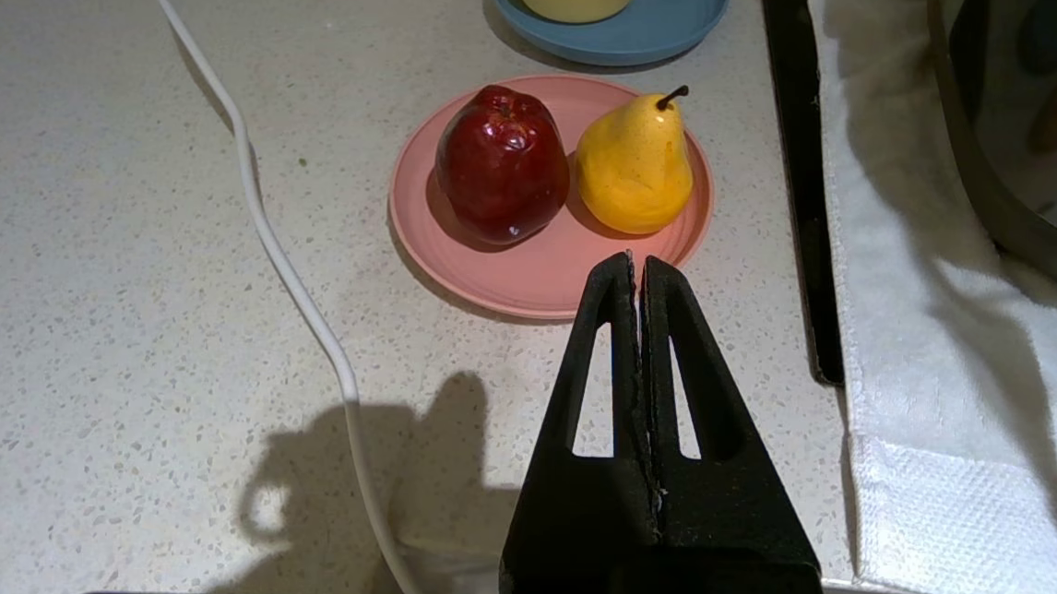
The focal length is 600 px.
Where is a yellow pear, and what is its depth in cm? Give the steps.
Pixel: (633, 160)
Endpoints: (630, 101), (637, 233)
Apparent size = √((637 − 630)² + (233 − 101)²) = 132 px
Actual size ≈ 7.8 cm
Depth = focal length × actual size / apparent size = 600 × 7.8 / 132 = 35.5 cm
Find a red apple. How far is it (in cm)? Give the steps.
Pixel: (502, 170)
Endpoints: (468, 103), (539, 229)
Apparent size = √((539 − 468)² + (229 − 103)²) = 145 px
Actual size ≈ 7.9 cm
Depth = focal length × actual size / apparent size = 600 × 7.9 / 145 = 32.7 cm
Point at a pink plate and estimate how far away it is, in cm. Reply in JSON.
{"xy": [522, 280], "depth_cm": 36.0}
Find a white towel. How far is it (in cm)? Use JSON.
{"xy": [1002, 363], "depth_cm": 33.6}
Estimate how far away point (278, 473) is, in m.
0.299
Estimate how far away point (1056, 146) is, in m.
0.303
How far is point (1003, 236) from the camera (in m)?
0.364
